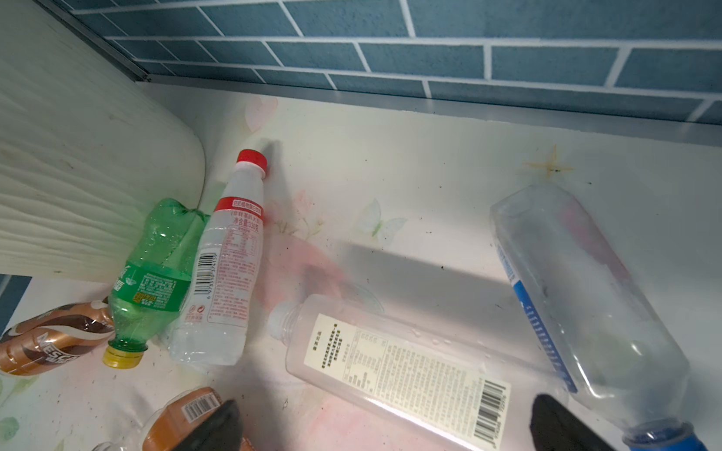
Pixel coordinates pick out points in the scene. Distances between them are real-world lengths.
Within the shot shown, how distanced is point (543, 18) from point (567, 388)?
0.23 m

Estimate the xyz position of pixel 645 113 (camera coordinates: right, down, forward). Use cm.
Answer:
(23.1, -8.5, 22.7)

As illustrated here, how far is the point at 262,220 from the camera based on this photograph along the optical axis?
31.5 centimetres

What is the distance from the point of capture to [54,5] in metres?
0.48

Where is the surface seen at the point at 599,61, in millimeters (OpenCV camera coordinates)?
(175, -112, 210)

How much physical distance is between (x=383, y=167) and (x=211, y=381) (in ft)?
0.85

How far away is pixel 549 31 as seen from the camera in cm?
20.8

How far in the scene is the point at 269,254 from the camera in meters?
0.32

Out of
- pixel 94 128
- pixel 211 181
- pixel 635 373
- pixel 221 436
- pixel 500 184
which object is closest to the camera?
pixel 221 436

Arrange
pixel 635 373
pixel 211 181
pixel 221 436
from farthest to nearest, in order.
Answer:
pixel 211 181
pixel 635 373
pixel 221 436

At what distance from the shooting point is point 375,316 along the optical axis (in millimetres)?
194

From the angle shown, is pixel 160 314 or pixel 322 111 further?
pixel 322 111

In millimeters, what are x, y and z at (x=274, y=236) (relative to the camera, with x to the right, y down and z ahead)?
(-91, 13, 320)

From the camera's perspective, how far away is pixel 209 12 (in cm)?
35.3

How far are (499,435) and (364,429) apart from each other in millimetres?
116

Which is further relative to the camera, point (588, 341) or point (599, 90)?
point (599, 90)

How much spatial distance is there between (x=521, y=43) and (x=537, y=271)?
0.547 feet

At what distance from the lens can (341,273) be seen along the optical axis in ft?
0.90

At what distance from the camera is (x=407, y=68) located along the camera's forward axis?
0.979 feet

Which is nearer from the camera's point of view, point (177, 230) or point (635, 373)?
point (635, 373)

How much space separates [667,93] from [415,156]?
19.1 centimetres

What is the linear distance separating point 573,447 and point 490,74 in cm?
27.0

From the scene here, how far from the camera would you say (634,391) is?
0.13 metres
